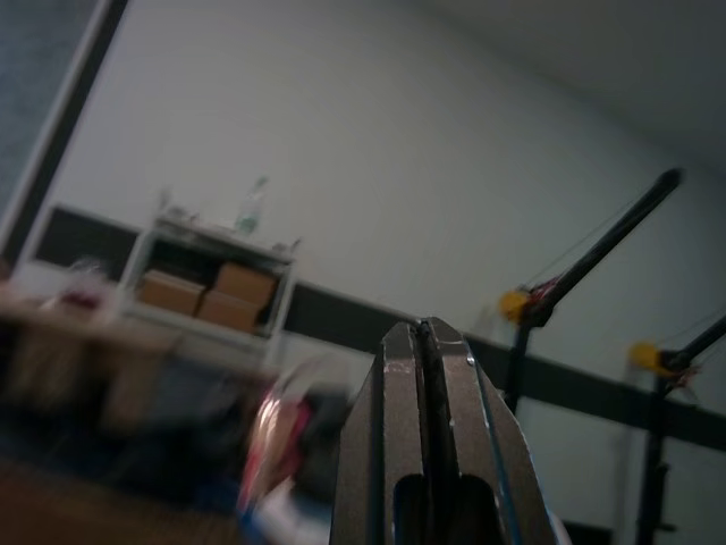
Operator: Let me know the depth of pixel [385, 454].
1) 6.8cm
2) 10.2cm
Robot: 1)
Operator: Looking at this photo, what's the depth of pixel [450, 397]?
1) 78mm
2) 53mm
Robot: 1)
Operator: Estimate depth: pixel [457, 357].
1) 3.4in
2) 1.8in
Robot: 1)
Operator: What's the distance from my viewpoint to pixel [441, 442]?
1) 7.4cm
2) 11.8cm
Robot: 1)
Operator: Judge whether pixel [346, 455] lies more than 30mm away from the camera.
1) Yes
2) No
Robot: 1)
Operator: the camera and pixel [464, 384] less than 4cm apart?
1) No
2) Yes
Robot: 1)
